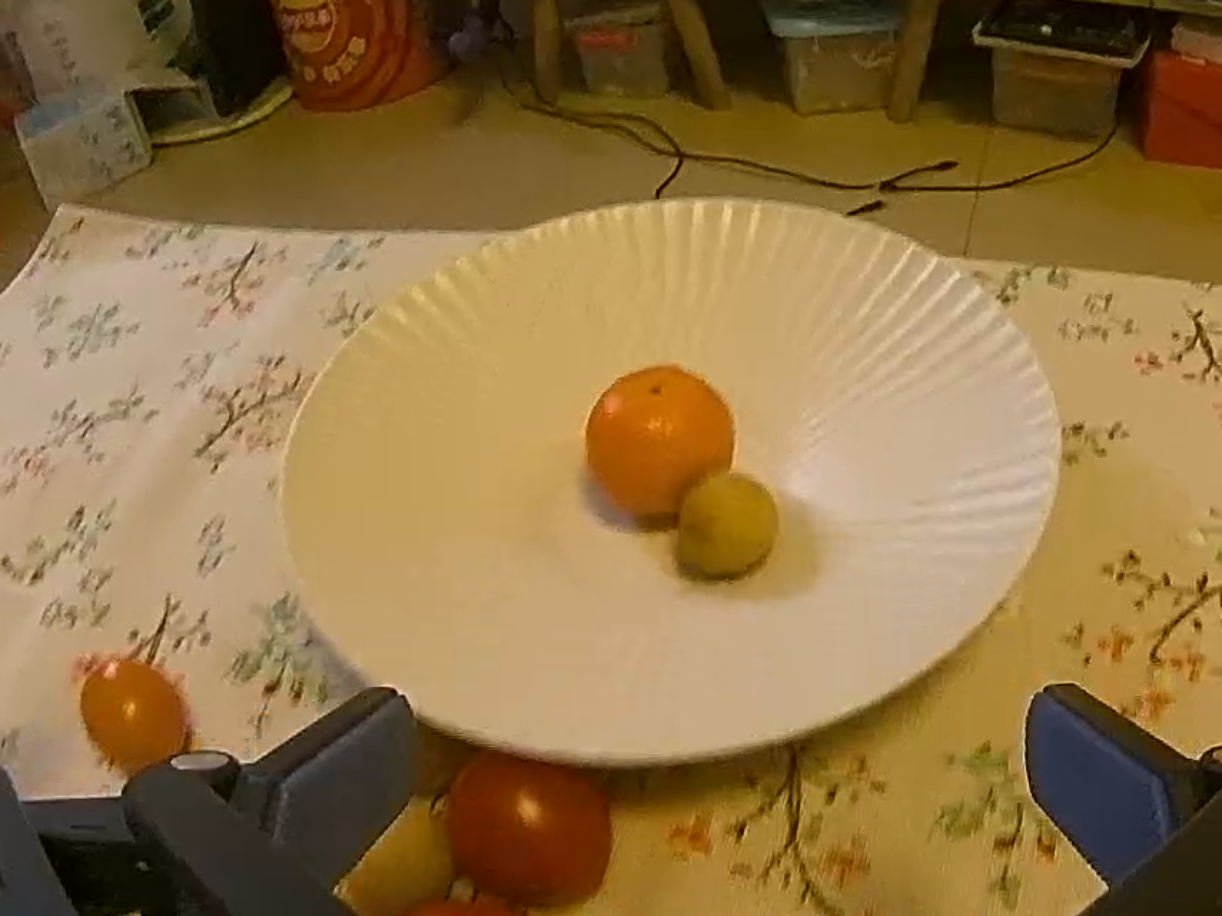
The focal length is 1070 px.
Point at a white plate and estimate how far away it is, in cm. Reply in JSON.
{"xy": [441, 608], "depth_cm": 25.6}
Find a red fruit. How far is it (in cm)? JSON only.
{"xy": [527, 826], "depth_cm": 21.1}
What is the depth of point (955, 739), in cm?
24.5
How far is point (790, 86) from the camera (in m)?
1.172
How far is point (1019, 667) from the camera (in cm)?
25.7
